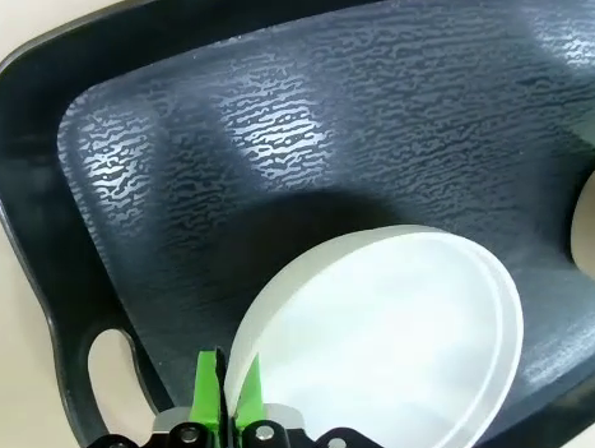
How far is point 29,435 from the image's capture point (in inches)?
6.89

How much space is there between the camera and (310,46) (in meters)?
0.158

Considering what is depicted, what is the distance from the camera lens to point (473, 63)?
0.177 m

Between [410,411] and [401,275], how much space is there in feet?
0.208

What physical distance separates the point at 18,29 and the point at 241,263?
0.395 ft

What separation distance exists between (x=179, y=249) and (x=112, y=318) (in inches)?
1.45

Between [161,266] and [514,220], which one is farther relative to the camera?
[514,220]

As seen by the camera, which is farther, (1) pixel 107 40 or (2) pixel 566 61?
(2) pixel 566 61

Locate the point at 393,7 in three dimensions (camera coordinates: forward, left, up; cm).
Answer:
(16.2, -3.7, 8.3)

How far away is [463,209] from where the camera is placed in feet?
0.637

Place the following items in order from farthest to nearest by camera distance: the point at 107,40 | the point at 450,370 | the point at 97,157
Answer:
the point at 450,370, the point at 97,157, the point at 107,40

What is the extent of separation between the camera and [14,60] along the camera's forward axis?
10.9 centimetres

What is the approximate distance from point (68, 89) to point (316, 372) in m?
0.135

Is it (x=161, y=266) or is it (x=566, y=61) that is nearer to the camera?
(x=161, y=266)

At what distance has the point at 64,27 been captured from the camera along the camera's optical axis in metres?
0.112

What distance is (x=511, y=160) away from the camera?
19.4 cm

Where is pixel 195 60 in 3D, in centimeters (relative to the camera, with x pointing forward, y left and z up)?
(15.0, 3.4, 5.6)

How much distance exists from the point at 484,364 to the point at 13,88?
0.197 m

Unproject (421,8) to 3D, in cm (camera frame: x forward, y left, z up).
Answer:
(16.4, -4.9, 8.4)

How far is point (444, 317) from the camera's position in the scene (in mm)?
172

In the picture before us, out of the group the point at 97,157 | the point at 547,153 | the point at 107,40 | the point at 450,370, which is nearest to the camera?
the point at 107,40

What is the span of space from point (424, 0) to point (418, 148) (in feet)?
0.196

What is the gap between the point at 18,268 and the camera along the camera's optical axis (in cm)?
15.4
